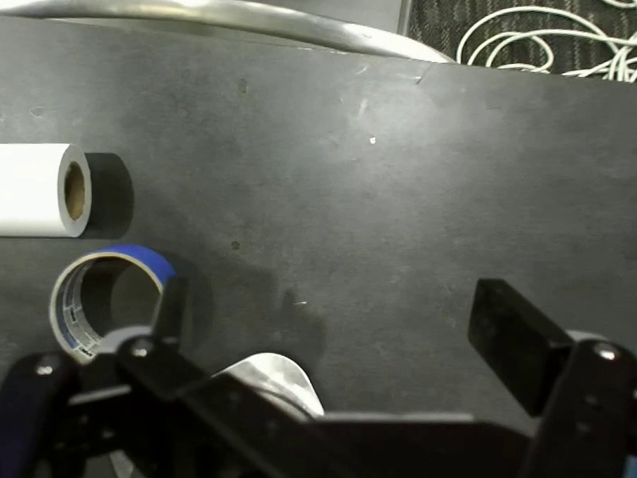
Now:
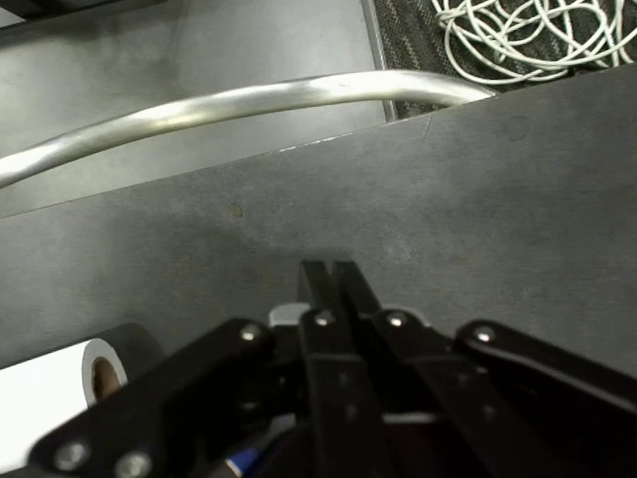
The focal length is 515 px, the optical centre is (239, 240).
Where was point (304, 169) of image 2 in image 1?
[312, 70]
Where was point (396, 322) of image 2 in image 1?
on the gripper
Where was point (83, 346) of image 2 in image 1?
[64, 147]
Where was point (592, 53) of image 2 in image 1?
hidden
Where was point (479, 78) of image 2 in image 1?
hidden
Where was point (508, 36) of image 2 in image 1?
hidden
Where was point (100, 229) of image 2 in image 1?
[117, 60]
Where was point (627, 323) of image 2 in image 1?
[527, 294]
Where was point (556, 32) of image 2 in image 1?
hidden
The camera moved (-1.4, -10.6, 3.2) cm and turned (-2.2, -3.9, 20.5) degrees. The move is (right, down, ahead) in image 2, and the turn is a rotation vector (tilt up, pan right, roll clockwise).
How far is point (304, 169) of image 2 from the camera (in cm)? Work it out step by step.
Same point in image 1: (312, 70)
Lens distortion: small
Without the rotation = (312, 70) rotated by (2.2, 3.9, -20.5) degrees = (279, 25)
Shift in y = 25 − 169 = -144 px
Pixels from centre = 25 − 240 = -215 px
Depth = (focal length × move down − pixels from centre × move ahead) ÷ shift = (515 × (-10.6) − (-215) × 3.2) ÷ (-144) = (-5459 − (-688)) ÷ (-144) = -4771 ÷ (-144) = 33.1 cm
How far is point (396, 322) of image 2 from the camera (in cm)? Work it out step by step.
Same point in image 1: it moves with the camera, so can't triangulate
Depth by eye ≈ 12.5 cm
